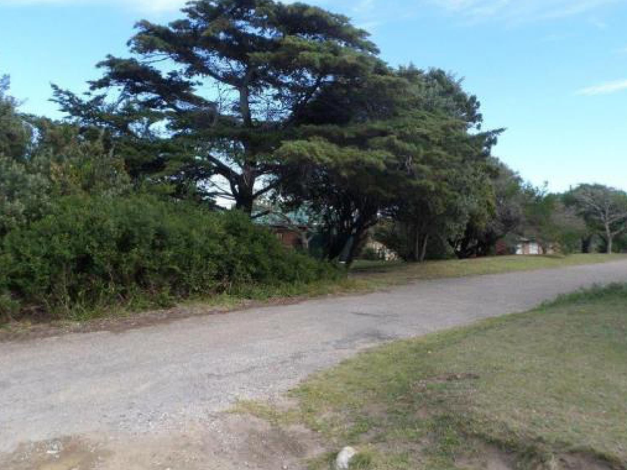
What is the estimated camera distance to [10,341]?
8.10 m

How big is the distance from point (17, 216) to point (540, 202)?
3008 cm

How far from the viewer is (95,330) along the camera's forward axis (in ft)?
29.0

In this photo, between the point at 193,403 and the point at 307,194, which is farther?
the point at 307,194

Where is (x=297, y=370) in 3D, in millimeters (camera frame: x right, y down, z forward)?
(-191, 1537, 6527)

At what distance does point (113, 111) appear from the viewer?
15350 millimetres

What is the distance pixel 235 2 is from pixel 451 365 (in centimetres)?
1284

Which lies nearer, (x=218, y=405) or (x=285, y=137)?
(x=218, y=405)

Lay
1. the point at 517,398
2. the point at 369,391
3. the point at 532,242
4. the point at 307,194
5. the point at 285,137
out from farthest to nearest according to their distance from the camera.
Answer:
the point at 532,242 > the point at 307,194 > the point at 285,137 > the point at 369,391 > the point at 517,398

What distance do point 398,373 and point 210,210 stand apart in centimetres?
930

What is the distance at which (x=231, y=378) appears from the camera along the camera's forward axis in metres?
6.17

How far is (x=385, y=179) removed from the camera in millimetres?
14884

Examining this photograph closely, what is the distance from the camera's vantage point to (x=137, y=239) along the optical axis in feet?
33.2

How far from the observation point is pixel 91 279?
9.80m

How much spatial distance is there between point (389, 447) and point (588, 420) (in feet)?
4.70

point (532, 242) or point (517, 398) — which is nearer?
point (517, 398)

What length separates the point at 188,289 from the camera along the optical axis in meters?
11.1

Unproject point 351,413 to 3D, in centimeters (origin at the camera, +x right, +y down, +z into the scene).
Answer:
(33, 155, 502)

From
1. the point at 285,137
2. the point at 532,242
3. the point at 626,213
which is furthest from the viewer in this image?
the point at 626,213

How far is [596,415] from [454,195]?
14.7m

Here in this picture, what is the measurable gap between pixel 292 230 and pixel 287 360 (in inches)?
521

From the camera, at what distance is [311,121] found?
1647 centimetres

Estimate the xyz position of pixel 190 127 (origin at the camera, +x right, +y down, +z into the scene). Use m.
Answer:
(-3.42, -2.99, 15.62)
